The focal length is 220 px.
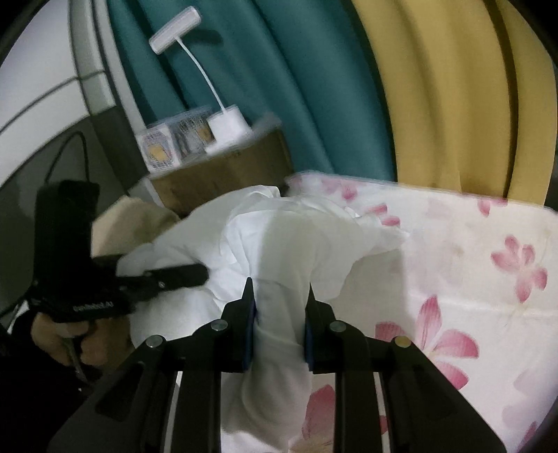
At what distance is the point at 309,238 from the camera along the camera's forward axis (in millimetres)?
119

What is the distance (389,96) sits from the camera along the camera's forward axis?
0.779ft

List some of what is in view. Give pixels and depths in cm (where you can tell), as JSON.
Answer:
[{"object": "flowered bedsheet", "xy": [488, 251]}, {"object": "white garment", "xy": [279, 251], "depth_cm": 11.1}, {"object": "lamp", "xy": [223, 122], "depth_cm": 45.2}, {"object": "cardboard box", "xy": [227, 171], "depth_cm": 34.1}]

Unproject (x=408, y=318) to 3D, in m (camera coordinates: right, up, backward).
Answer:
(0.121, -0.082, -0.162)

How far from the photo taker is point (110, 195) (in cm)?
42.2

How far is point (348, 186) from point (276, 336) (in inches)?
13.23

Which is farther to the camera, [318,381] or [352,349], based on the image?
[318,381]

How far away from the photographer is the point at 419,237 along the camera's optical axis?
23.3 centimetres

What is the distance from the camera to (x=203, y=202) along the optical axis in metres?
0.413

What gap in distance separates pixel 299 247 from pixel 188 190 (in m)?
0.359

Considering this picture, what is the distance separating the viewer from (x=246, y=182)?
35.6cm

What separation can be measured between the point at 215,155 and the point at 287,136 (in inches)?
6.64

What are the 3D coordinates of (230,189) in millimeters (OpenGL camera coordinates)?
(-84, 70, -367)

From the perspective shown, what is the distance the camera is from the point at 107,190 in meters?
0.414

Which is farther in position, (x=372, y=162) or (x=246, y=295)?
(x=372, y=162)

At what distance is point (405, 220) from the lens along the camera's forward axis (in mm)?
266

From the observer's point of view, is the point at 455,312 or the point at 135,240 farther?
the point at 135,240
